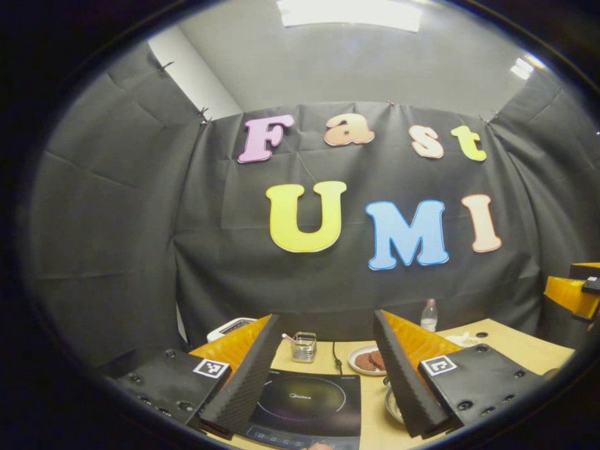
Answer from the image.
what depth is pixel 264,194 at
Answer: 90 centimeters
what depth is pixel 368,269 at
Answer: 76 centimeters
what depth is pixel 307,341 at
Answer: 61 centimeters
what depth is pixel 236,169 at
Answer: 97 centimeters
